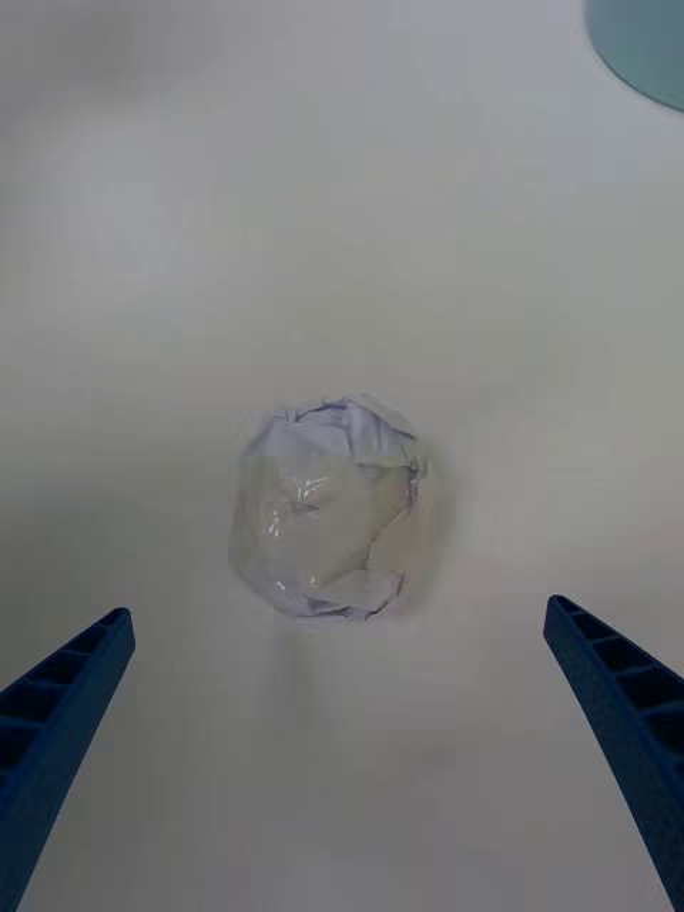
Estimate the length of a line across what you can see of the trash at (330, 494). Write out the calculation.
True size ≈ 7.4 cm
Endpoints: (317, 616), (341, 398)
Size in pixels = sqrt((341 - 317)^2 + (616 - 398)^2) = 219 px
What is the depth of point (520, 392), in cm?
24.6
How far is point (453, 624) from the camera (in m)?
0.221
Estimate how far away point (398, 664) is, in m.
0.219
